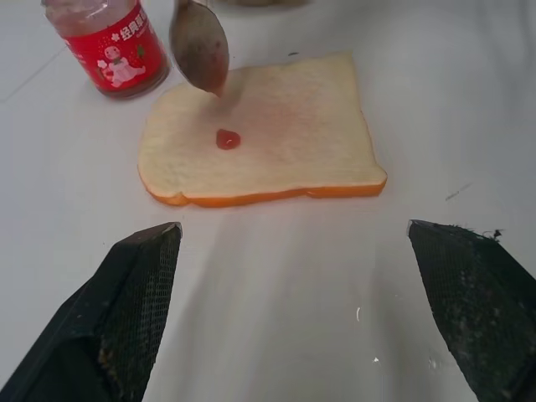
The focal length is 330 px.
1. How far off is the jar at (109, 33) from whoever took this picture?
8.2in.
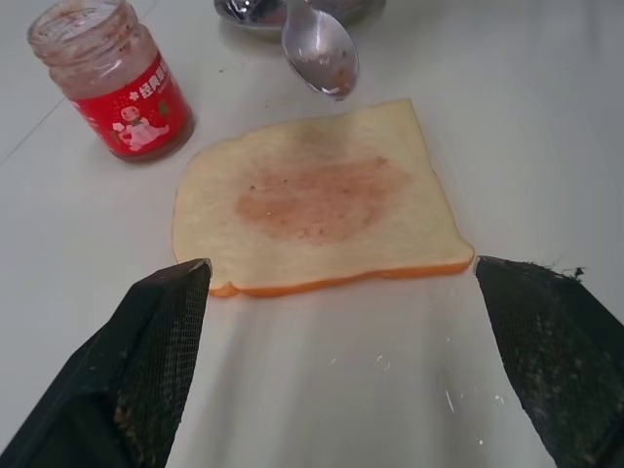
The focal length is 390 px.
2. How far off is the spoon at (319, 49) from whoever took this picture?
6.3in.
